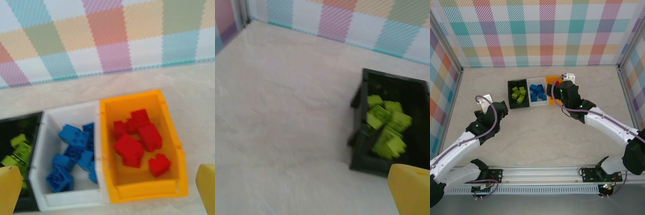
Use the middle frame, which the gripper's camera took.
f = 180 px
### which closer to fingertip, the black bin @ x=368, y=163 or the green bricks @ x=400, y=121
the black bin

